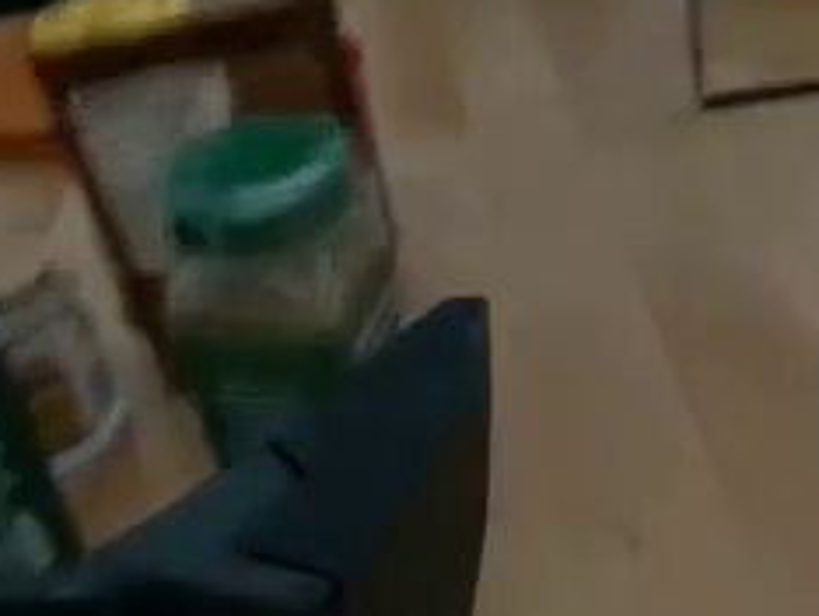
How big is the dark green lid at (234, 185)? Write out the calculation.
Real span ≈ 4.1 cm
Edges: (166, 185), (351, 185)
Apparent span = 351 - 166 = 185 px
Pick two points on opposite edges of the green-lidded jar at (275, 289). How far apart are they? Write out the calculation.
Real span ≈ 5.2 cm
Edges: (168, 292), (392, 286)
Apparent span = sqrt((392 - 168)^2 + (292 - 286)^2) = 224 px
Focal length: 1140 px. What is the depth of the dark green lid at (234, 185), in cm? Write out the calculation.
Depth = focal length * real span / apparent span = 1140 * 4.1 / 185 = 25.3 cm
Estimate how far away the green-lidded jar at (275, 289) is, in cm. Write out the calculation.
Depth = focal length * real span / apparent span = 1140 * 5.2 / 224 = 26.5 cm
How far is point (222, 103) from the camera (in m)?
0.320
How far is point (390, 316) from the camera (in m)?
0.280
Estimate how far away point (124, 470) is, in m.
0.324
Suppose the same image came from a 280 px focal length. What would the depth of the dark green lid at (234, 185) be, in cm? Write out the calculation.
Depth = focal length * real span / apparent span = 280 * 4.1 / 185 = 6.2 cm
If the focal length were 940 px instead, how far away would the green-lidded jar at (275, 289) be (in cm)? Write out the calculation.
Depth = focal length * real span / apparent span = 940 * 5.2 / 224 = 21.8 cm
